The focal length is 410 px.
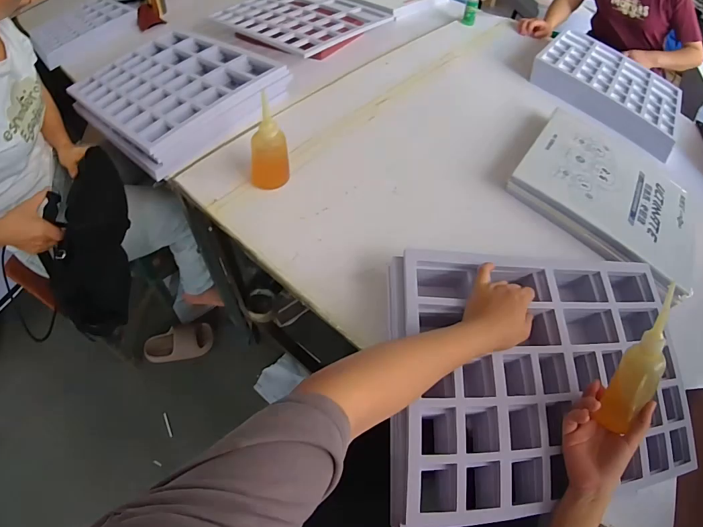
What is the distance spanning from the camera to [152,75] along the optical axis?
2.516ft

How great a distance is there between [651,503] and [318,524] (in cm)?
47.6

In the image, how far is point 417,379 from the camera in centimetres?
36.9

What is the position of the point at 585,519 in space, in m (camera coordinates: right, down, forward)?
(0.253, 0.280, 0.327)

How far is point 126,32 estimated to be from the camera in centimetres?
100.6

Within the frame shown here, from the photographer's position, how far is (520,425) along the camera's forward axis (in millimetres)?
450

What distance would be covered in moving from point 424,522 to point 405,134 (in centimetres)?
66.7

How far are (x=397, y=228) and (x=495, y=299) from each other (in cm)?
21.7

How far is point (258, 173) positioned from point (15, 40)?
24.26 inches

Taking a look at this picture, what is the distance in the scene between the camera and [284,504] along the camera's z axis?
0.21 meters

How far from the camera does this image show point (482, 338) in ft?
1.46

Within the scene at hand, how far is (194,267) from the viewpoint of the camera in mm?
1032

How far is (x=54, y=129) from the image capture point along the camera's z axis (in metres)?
0.70

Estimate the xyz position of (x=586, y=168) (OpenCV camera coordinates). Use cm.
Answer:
(46.7, -18.0, 70.5)

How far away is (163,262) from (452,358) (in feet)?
3.61

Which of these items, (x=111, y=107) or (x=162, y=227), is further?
(x=162, y=227)

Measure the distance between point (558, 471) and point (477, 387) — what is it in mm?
149

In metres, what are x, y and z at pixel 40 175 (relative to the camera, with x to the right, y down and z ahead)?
(-0.637, -0.171, 0.656)

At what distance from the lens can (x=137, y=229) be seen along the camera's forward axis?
0.86 metres
